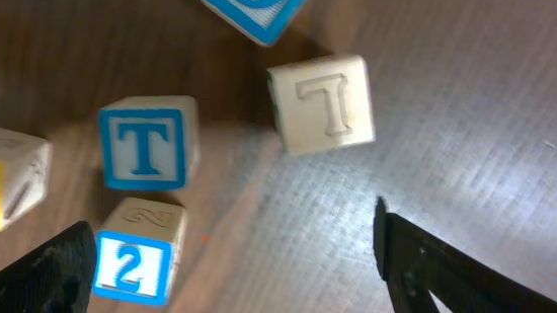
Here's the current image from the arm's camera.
**Let's figure out how wide the wooden block seen at <320, 86> is.**
Close to 31 mm.

**Camera-to-wooden block seen at <320, 86> range?**
Around 108 mm.

